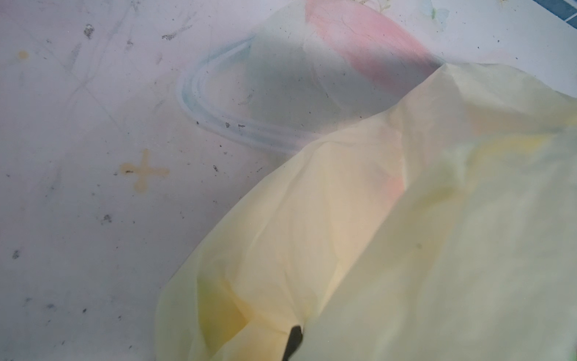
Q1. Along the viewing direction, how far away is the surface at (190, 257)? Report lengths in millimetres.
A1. 143 mm.

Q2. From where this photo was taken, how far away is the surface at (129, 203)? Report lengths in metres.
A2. 0.142 m.

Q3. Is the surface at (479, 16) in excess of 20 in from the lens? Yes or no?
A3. No.

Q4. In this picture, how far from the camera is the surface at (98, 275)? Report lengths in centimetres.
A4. 13.1 cm.

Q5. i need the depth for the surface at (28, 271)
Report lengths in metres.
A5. 0.124 m.

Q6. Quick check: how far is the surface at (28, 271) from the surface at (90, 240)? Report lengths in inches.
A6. 1.0 in.

